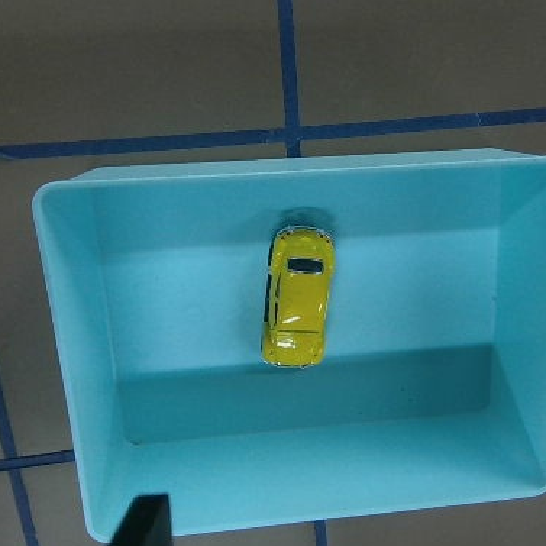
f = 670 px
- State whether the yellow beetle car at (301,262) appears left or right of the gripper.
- Confirmed: left.
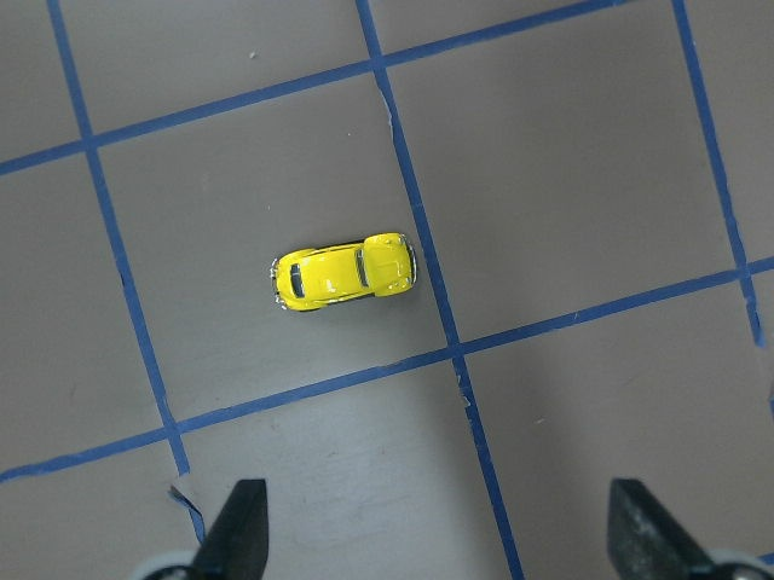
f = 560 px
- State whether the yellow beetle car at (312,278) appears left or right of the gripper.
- Confirmed: left.
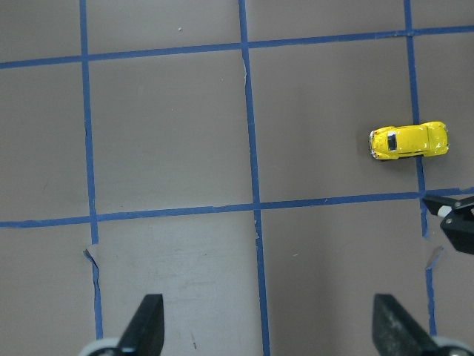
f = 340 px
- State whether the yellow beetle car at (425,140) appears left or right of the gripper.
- Confirmed: right.
